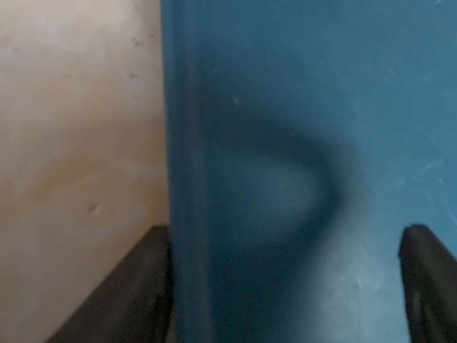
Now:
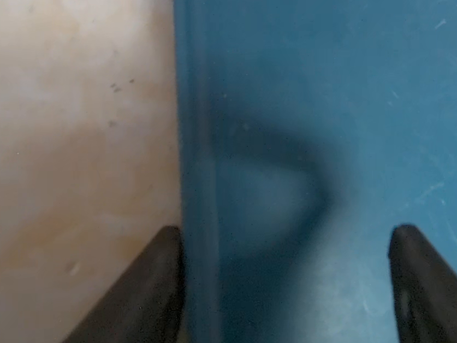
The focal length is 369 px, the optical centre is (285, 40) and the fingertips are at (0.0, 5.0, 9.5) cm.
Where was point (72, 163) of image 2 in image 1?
[95, 111]
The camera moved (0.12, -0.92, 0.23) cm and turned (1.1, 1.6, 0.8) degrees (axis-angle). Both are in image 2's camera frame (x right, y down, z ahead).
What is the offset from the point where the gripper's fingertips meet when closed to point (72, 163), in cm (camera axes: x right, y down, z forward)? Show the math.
Match in image 1: (95, 111)
Lens distortion: small, but non-square pixels can throw off triangulation
Estimated depth ≈ 9.3 cm
Right of the camera ≈ -5.4 cm
Down from the camera ≈ 2.9 cm
Offset = (right, down, depth) − fingertips = (-5.4, 2.9, 9.3) − (0.0, 5.0, 9.5) = (-5.4, -2.1, -0.2) cm
Between the fingers? no
